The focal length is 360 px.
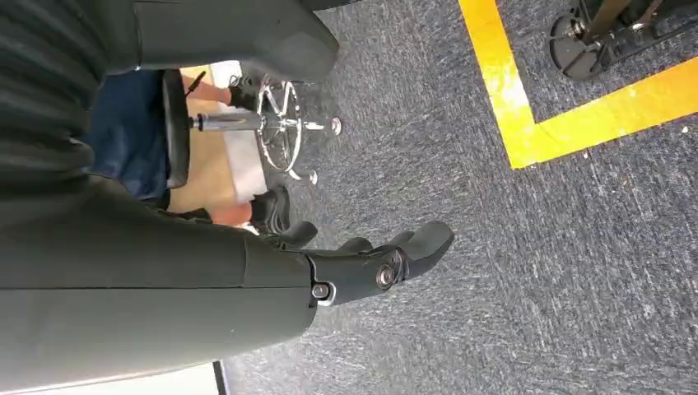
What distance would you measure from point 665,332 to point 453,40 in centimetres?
54.8

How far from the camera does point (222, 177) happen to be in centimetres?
137.4

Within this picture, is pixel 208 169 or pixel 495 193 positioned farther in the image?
pixel 208 169

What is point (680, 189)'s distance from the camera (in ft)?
1.396

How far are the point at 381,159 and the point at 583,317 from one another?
0.504 metres

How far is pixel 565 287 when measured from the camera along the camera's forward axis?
547 mm

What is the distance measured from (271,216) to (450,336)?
2.605ft

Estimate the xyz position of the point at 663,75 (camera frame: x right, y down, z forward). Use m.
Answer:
(0.377, -0.150, 0.424)

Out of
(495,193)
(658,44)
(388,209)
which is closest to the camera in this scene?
(658,44)

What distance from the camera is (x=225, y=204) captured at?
1.368m

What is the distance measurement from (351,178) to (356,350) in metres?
0.514

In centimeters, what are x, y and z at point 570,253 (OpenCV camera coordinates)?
(33.5, 8.2, 53.5)

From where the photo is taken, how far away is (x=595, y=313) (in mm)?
518

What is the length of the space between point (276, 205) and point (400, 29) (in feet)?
2.520

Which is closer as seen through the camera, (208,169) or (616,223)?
(616,223)

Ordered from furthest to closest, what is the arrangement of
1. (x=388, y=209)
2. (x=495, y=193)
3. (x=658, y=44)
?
(x=388, y=209) → (x=495, y=193) → (x=658, y=44)

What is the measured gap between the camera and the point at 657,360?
46.8 cm

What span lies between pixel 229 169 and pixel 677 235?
1.308m

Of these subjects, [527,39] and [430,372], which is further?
[430,372]

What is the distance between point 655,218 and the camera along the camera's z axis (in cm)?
44.8

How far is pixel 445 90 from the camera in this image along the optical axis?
0.680 m

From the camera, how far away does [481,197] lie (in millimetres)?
647

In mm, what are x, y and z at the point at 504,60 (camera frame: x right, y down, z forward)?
(253, -228, 577)
